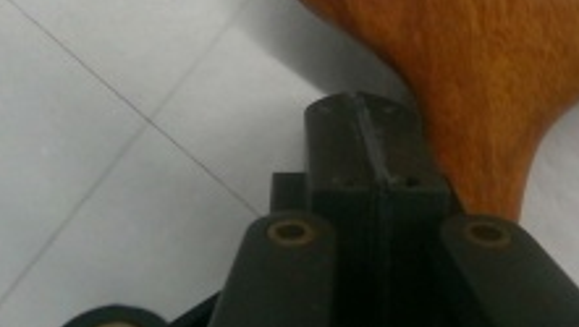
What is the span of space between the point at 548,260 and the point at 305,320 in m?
0.029

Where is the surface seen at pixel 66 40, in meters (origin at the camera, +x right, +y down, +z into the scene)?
(-0.052, -0.029, 0.132)

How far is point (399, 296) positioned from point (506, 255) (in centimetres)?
1.6

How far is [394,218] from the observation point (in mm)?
74

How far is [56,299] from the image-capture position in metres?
0.131

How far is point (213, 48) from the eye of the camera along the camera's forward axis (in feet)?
0.418

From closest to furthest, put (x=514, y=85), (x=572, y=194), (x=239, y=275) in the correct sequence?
(x=239, y=275), (x=514, y=85), (x=572, y=194)

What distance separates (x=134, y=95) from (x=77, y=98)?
0.045 ft

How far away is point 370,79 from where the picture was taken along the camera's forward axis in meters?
0.122

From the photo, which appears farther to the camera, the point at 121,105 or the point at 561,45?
the point at 121,105

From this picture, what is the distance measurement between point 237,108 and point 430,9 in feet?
0.178

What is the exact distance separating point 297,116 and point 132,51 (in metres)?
0.041

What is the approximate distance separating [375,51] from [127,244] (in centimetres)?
7.2

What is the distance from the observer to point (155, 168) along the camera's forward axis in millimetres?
129

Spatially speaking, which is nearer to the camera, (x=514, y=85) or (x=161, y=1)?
(x=514, y=85)

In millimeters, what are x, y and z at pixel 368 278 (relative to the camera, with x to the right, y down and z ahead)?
(10, 15, 76)

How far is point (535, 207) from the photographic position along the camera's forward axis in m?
0.118

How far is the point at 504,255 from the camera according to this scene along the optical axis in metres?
0.066

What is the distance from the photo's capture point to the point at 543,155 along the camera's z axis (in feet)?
0.387

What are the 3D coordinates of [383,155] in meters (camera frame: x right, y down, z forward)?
(0.013, -0.001, 0.081)

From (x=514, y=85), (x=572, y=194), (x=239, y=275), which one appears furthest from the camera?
(x=572, y=194)

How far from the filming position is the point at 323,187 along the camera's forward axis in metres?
0.075
